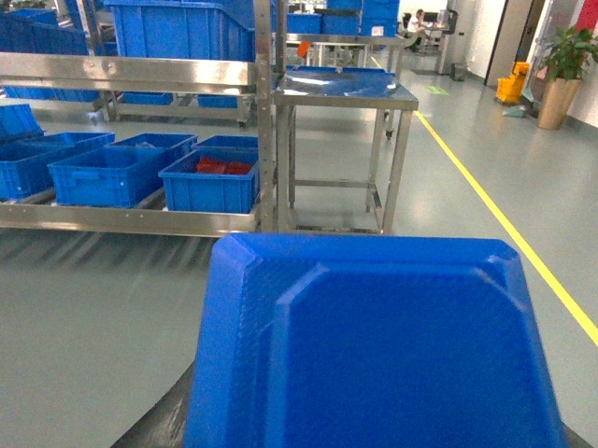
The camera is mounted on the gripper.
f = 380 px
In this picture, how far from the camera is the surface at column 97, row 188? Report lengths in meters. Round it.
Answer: 1.49 m.
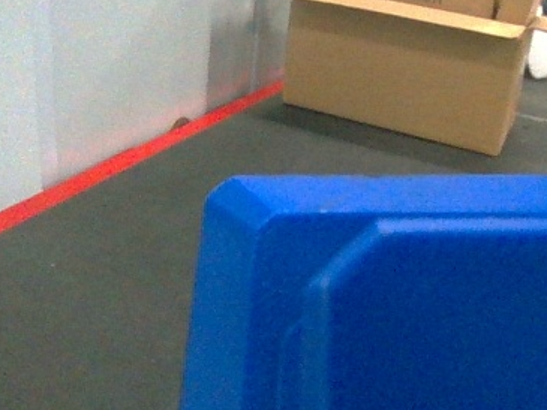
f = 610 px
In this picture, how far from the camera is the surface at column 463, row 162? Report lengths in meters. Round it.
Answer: 1.06 m.
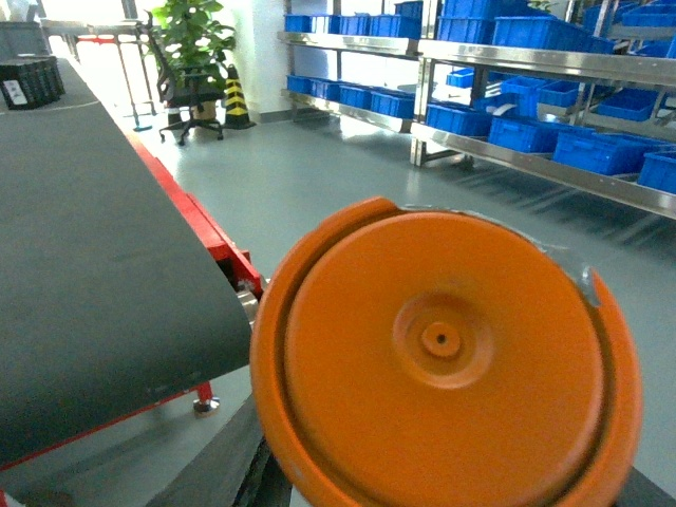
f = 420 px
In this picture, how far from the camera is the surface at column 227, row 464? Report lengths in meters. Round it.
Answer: 0.07 m.
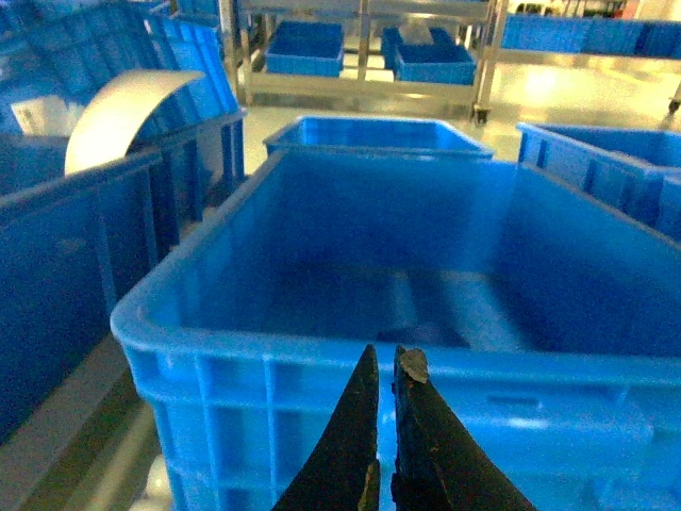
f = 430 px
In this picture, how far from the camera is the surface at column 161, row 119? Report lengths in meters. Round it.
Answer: 0.57 m.
